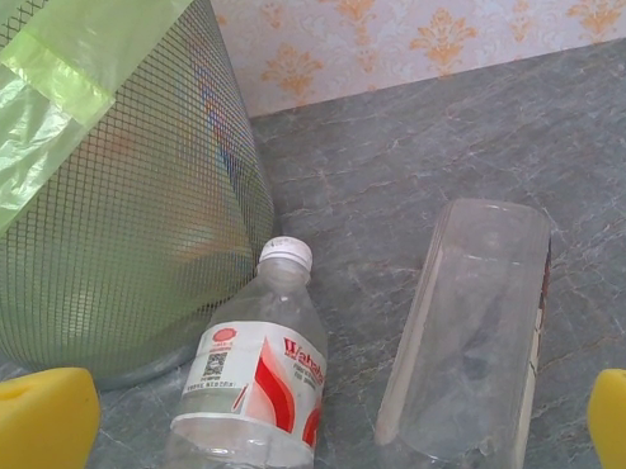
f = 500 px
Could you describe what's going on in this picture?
A clear plastic bottle with a printed label and a clear, elongated plastic container lie on a grey, marble-patterned surface. Beside them is a mesh bin with a light green plastic bag over its rim, and patterned wallpaper is visible behind. Yellow gripper tips show at the lower left and right edges.
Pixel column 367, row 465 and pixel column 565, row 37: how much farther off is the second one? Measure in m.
0.179
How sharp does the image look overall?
Slightly soft and grainy
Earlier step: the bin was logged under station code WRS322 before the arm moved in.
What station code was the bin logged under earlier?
WRS322
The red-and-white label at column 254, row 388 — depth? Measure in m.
0.228
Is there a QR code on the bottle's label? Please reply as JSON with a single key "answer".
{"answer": "yes"}
